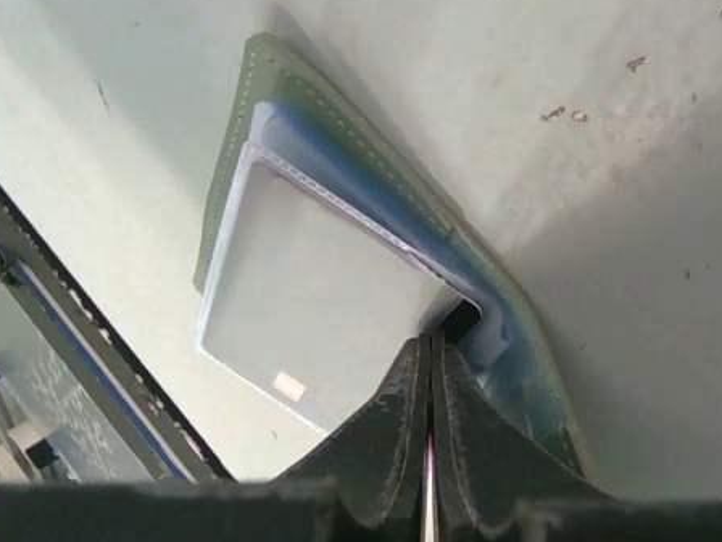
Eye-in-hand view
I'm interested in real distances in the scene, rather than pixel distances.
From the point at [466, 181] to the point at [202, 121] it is 9 cm.
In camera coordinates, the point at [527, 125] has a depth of 11 cm.
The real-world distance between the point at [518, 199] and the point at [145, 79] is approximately 13 cm.
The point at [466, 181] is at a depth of 13 cm.
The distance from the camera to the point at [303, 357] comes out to 18 cm.
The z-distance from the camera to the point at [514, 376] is 13 cm.
